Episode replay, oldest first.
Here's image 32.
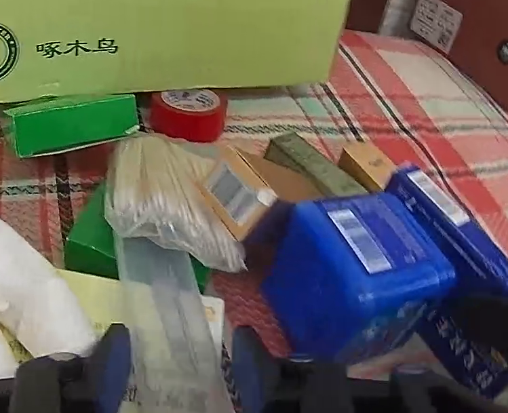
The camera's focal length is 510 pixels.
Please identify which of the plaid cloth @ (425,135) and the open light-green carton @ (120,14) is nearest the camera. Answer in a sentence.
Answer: Between the plaid cloth @ (425,135) and the open light-green carton @ (120,14), the lens is nearest to the open light-green carton.
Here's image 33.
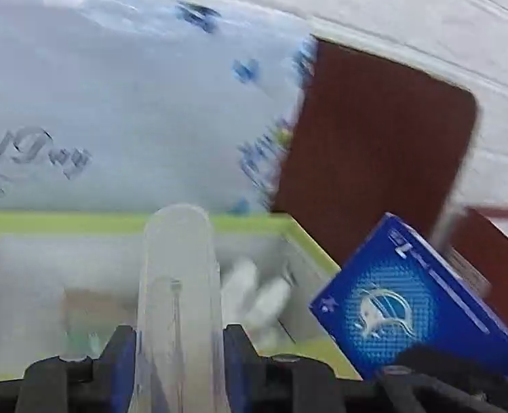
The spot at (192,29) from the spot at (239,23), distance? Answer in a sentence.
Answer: The Euclidean distance from the spot at (192,29) to the spot at (239,23) measures 1.4in.
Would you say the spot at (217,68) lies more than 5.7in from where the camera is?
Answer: yes
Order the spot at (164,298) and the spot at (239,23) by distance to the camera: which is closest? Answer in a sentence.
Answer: When the spot at (164,298) and the spot at (239,23) are compared by distance to the camera, the closer is the spot at (164,298).
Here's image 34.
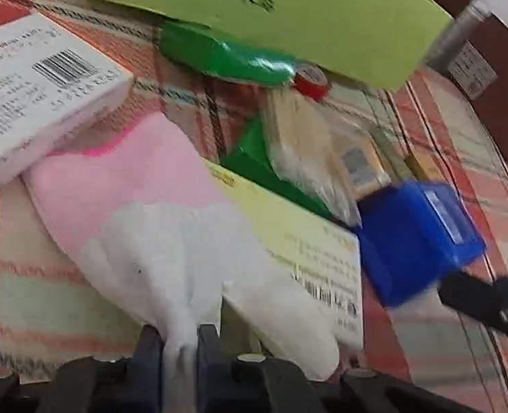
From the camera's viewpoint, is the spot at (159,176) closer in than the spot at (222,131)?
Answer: yes
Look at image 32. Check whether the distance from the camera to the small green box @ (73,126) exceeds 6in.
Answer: yes
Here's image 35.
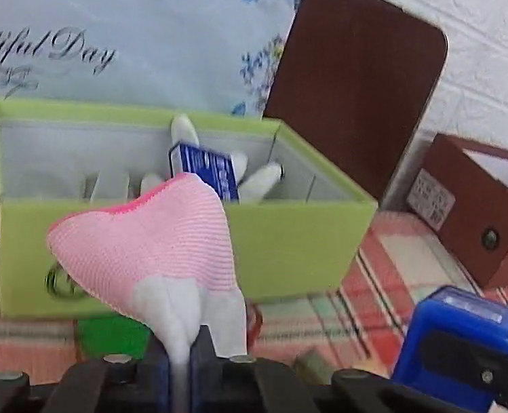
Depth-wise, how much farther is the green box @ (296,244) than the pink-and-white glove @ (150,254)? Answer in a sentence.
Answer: From the camera, the green box @ (296,244) is more distant than the pink-and-white glove @ (150,254) by 8.4in.
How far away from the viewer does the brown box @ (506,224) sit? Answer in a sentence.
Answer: The brown box @ (506,224) has a depth from the camera of 20.6in.
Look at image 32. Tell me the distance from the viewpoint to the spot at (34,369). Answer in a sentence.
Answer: Looking through the camera, the spot at (34,369) is about 3.5in away.
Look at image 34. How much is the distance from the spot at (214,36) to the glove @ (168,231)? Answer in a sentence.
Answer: As the crow flies, the spot at (214,36) to the glove @ (168,231) is 5.3in.
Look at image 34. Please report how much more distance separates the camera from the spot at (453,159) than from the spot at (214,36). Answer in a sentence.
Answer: Taking the spot at (214,36) as the reference, the spot at (453,159) is farther away by 8.3in.
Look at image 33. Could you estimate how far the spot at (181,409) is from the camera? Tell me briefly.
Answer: Measured from the camera, the spot at (181,409) is 4.8in away.
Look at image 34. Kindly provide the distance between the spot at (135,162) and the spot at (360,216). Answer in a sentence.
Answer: As the crow flies, the spot at (135,162) to the spot at (360,216) is 5.4in.
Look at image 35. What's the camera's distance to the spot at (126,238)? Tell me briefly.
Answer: The spot at (126,238) appears at a camera distance of 6.3in.
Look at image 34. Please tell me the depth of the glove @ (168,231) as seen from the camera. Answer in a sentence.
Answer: The estimated depth of the glove @ (168,231) from the camera is 6.6in.
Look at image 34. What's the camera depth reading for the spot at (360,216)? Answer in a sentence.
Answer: In camera coordinates, the spot at (360,216) has a depth of 11.0in.
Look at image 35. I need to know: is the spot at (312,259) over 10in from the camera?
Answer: yes
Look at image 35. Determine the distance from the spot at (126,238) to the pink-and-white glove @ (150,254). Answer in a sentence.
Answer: As the crow flies, the spot at (126,238) to the pink-and-white glove @ (150,254) is 0.4in.
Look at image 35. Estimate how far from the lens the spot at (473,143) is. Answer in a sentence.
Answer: The camera sees the spot at (473,143) at a depth of 26.4in.
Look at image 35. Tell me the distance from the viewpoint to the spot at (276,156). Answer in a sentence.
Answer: The distance between the lens and the spot at (276,156) is 19.6in.
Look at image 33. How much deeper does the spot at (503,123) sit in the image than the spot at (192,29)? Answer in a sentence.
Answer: Relative to the spot at (192,29), the spot at (503,123) is further back by 7.6in.
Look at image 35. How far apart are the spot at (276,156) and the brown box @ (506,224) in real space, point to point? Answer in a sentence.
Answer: In the real scene, the spot at (276,156) and the brown box @ (506,224) are separated by 10.9in, point to point.
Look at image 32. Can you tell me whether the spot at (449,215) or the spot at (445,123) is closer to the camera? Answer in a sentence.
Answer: When the spot at (449,215) and the spot at (445,123) are compared by distance to the camera, the closer is the spot at (449,215).
